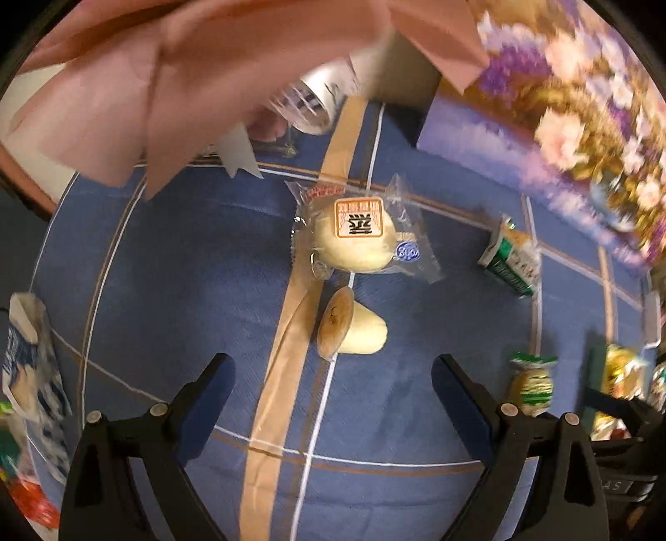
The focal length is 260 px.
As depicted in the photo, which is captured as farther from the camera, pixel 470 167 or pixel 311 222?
pixel 470 167

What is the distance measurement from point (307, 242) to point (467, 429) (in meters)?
0.142

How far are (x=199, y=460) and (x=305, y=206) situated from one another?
21.3 centimetres

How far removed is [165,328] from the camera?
0.573 ft

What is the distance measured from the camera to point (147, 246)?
0.630 feet

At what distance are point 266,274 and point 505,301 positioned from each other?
21.5 centimetres

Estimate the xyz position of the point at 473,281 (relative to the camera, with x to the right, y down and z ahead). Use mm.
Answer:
(126, -3, 202)

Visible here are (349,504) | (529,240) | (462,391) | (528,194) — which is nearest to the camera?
(462,391)

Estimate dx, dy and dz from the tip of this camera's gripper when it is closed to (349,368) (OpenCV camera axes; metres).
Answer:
(0.013, 0.026, 0.047)

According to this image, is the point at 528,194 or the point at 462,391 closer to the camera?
the point at 462,391

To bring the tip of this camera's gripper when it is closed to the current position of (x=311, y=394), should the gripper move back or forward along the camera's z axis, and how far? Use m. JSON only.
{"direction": "forward", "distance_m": 0.040}

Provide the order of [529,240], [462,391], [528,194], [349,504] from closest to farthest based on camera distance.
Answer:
[462,391]
[349,504]
[529,240]
[528,194]

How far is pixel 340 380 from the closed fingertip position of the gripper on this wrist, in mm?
56

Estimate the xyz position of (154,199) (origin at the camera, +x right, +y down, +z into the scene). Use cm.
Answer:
(-18.2, -8.9, 20.6)

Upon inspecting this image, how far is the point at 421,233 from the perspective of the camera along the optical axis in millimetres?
163

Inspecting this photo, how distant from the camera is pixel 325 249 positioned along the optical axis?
0.164 meters

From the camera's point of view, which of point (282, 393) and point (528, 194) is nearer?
point (282, 393)

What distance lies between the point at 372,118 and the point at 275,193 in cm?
15.4

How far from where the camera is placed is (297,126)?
0.121 meters

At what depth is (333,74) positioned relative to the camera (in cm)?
10.1

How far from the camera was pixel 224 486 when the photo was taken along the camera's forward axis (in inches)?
5.63

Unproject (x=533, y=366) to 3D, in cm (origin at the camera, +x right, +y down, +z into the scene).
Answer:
(18.3, 7.4, 17.0)

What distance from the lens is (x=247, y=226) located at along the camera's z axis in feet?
0.664

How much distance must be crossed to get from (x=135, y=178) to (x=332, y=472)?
35.5 centimetres

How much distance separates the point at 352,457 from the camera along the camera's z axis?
0.521ft

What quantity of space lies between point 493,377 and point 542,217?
0.699ft

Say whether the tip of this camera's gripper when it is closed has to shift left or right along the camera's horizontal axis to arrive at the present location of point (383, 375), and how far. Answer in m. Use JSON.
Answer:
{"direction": "right", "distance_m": 0.038}
